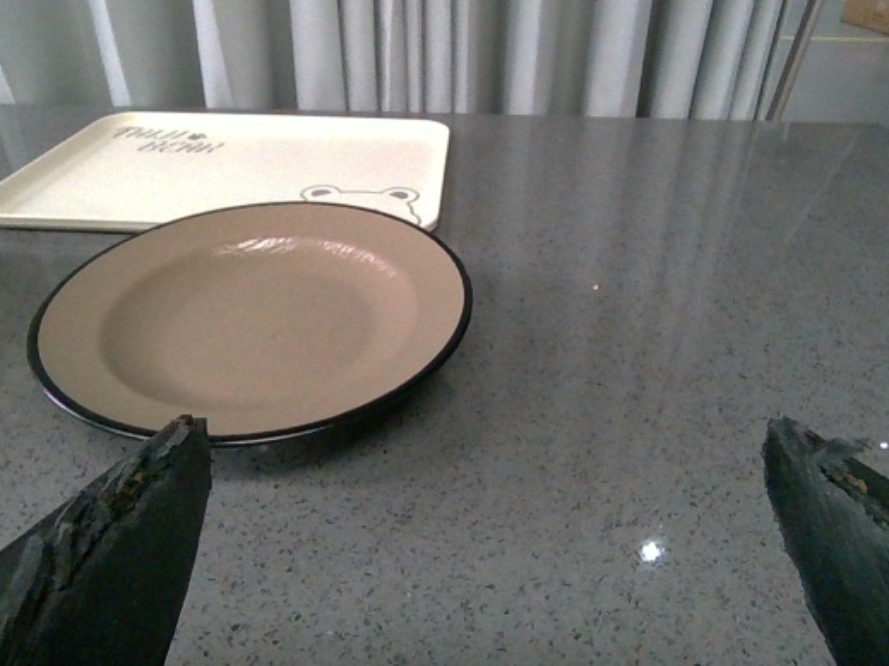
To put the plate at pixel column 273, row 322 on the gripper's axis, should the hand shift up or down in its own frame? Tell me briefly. The gripper should go down.
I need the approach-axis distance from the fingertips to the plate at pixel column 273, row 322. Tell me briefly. Approx. 244 millimeters.
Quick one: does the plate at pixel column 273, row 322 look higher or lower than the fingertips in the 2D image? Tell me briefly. The plate at pixel column 273, row 322 is higher in the 2D image.
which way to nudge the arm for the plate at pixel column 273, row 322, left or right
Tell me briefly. Going by the photo, left.
